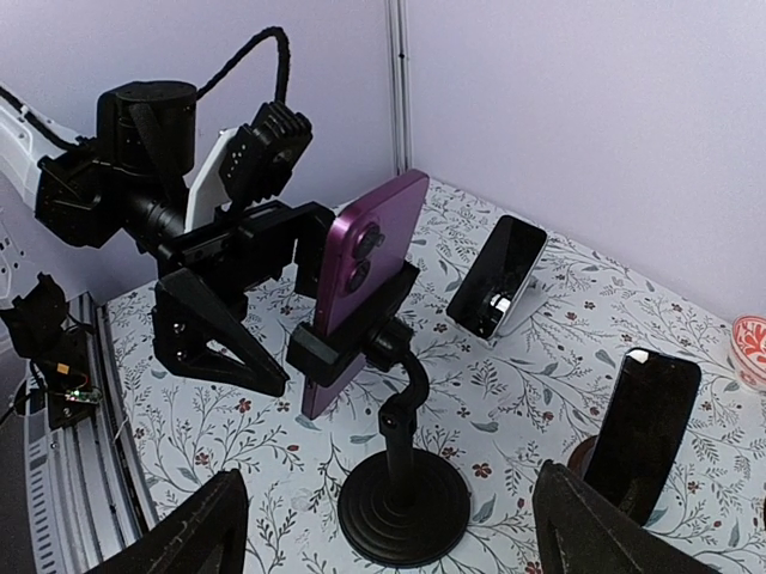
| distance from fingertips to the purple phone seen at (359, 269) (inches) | 3.8 |
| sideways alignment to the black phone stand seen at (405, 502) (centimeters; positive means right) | 1.5 |
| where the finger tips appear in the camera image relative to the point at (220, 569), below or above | above |
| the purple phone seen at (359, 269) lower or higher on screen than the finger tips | higher |
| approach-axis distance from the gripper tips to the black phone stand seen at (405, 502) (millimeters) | 132 |
